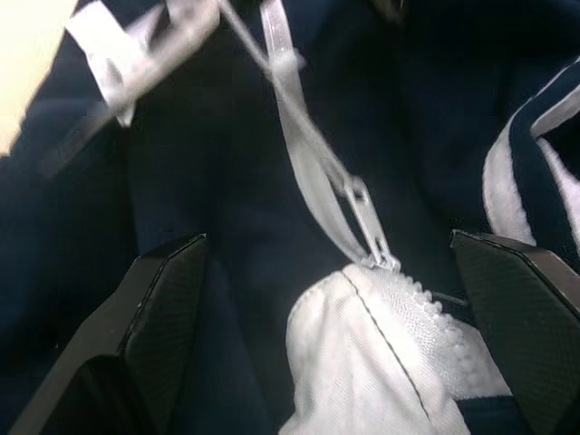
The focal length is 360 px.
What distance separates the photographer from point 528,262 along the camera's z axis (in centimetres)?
7.3

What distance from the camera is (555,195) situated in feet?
0.270

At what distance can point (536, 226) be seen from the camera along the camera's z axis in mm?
86

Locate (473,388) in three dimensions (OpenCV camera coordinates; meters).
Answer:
(0.038, 0.035, 0.073)

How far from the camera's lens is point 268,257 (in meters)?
0.104

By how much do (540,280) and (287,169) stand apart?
0.072 m

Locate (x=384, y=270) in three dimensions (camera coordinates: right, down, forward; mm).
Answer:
(25, 14, 94)

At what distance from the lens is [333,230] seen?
0.342ft

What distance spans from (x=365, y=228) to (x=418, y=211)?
0.062 ft

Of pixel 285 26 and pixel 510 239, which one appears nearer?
pixel 510 239

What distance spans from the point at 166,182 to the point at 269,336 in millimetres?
53

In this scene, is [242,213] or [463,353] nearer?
[463,353]

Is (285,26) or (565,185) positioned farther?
(285,26)

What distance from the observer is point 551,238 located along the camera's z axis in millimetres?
82

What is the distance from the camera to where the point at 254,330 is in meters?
0.096

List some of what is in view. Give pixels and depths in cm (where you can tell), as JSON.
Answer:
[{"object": "pale collar", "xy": [362, 362], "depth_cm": 8.1}, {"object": "white zipper", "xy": [312, 149]}]

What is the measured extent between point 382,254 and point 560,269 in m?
0.039

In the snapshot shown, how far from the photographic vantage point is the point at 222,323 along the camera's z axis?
94 millimetres
